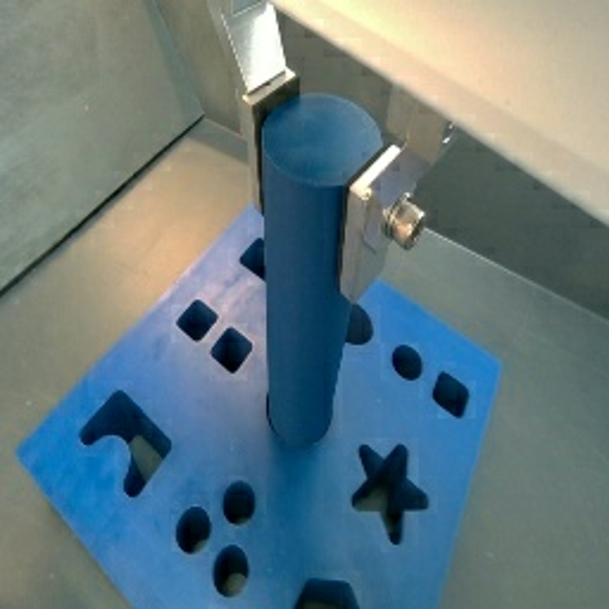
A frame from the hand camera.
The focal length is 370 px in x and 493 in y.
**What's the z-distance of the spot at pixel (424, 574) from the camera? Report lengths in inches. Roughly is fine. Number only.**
8

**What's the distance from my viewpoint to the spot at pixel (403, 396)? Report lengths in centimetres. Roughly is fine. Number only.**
25

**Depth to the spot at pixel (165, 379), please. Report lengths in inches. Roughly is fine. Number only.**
10

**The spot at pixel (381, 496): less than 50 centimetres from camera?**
yes

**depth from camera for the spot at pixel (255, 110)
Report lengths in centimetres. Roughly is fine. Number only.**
13

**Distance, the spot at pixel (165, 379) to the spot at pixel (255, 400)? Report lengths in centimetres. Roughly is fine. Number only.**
6

